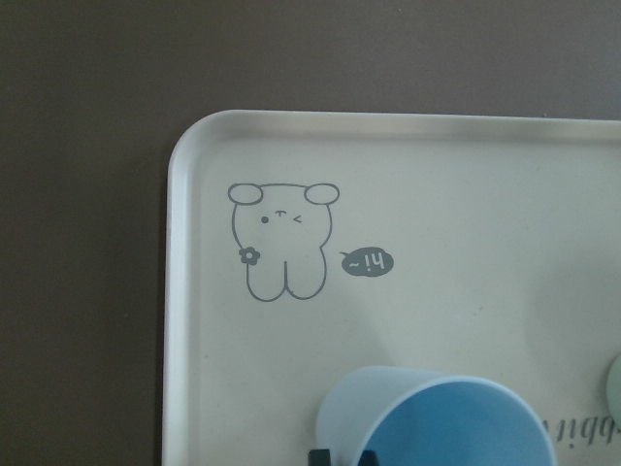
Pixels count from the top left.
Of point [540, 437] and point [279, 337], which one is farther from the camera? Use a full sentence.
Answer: In this photo, of point [279, 337] and point [540, 437], the more distant one is point [279, 337].
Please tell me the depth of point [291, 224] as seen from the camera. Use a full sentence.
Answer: The depth of point [291, 224] is 0.24 metres.
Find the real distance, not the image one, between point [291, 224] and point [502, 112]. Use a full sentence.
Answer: Between point [291, 224] and point [502, 112], the distance is 0.15 metres.
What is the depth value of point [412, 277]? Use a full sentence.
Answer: The distance between the lens and point [412, 277] is 0.25 metres.
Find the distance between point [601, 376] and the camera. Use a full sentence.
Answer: Point [601, 376] sits 0.25 metres from the camera.
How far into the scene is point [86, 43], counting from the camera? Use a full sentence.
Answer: Measured from the camera, point [86, 43] is 0.24 metres away.
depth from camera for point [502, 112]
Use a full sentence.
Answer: Point [502, 112] lies at roughly 0.27 metres from the camera.
